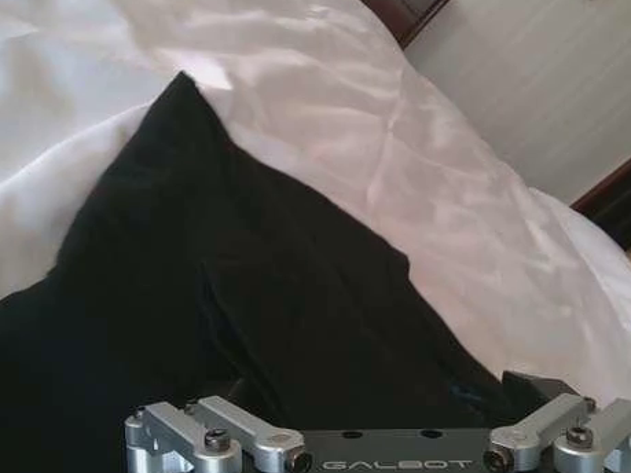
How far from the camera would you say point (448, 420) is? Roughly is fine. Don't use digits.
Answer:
thirty-one centimetres
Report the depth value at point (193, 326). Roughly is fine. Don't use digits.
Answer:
twenty-one centimetres
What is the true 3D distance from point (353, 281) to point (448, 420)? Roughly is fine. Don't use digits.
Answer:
ten centimetres
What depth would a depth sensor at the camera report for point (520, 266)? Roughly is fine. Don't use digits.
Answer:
sixty-six centimetres
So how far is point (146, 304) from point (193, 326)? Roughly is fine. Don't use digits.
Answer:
two centimetres
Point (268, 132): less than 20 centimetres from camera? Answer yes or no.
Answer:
no
